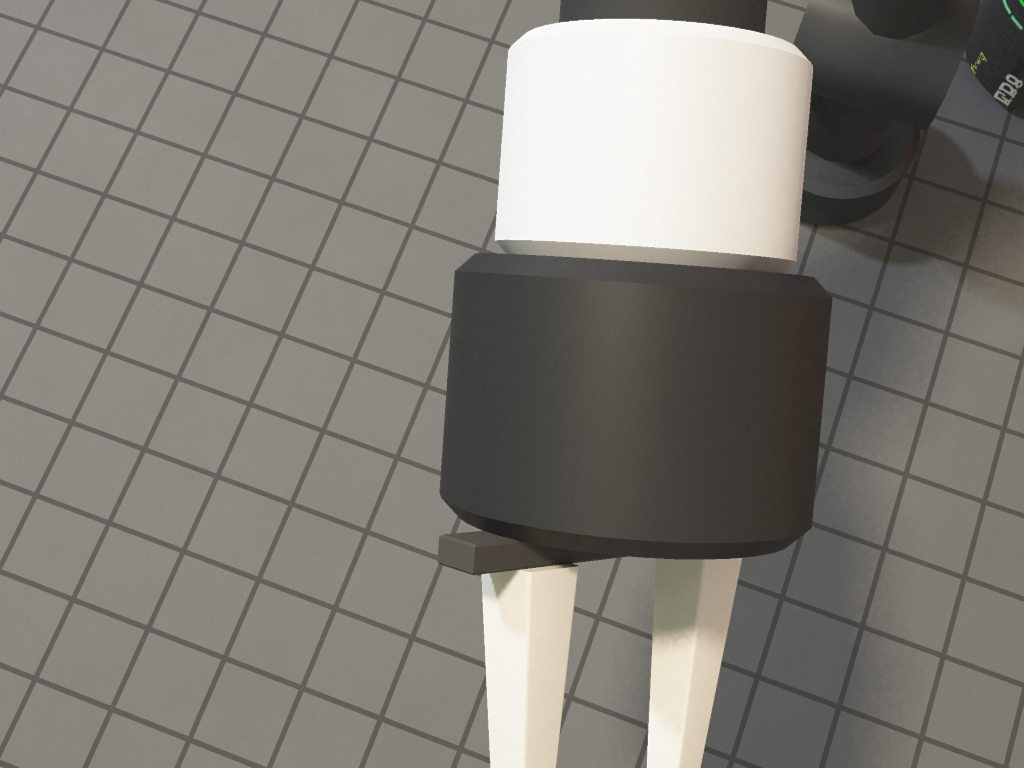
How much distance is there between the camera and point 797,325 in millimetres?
256

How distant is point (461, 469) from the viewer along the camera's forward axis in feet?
0.88

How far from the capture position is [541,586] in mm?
263

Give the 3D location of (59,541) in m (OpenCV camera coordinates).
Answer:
(-0.190, 0.066, 0.564)

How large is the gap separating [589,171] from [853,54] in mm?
289

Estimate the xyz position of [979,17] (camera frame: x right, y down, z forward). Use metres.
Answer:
(0.214, -0.168, 0.612)

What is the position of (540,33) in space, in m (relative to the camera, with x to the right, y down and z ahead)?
(0.006, -0.069, 0.263)

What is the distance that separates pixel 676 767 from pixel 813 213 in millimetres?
351

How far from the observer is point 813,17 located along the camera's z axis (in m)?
0.50

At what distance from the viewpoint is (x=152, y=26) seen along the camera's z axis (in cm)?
64.2

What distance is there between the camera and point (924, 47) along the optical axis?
499mm

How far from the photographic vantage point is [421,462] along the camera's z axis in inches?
22.62

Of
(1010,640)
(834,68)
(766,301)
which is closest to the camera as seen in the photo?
(766,301)

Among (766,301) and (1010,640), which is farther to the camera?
(1010,640)

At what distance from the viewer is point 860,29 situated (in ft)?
1.65

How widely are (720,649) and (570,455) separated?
0.267 ft

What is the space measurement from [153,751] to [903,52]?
399 mm

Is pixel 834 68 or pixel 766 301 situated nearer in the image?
pixel 766 301

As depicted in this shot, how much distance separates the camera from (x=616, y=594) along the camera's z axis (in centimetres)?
55.7

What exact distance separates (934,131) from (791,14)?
89 mm

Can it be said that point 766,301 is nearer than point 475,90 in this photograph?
Yes

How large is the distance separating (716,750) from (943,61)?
0.28m

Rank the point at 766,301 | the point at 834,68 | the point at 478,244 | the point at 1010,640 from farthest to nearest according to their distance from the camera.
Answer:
the point at 478,244
the point at 1010,640
the point at 834,68
the point at 766,301
